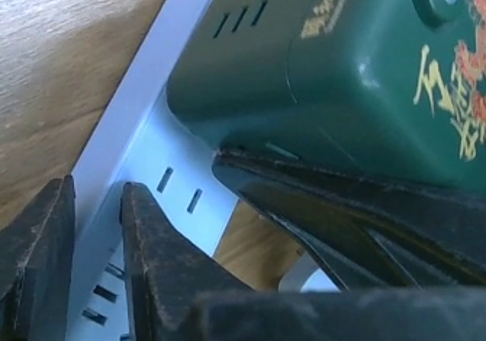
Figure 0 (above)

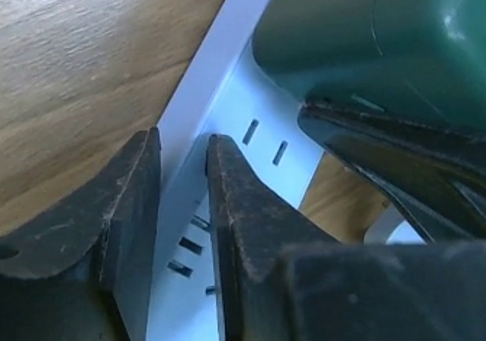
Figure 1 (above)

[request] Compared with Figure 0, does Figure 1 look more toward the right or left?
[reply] left
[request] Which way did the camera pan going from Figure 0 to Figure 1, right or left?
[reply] left
